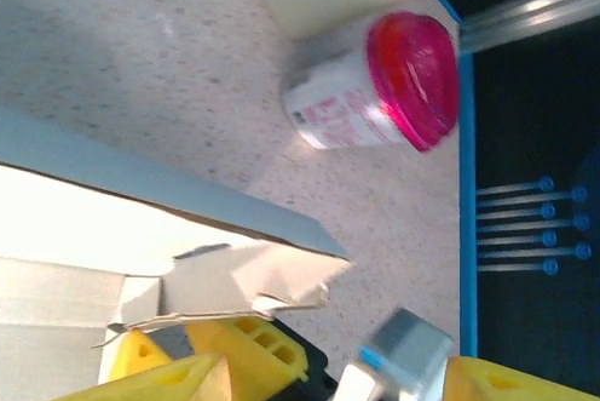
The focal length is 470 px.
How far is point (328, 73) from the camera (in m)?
0.33
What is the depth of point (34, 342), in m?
0.21
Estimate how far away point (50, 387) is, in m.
0.21
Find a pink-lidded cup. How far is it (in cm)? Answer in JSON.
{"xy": [391, 91], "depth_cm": 29.3}
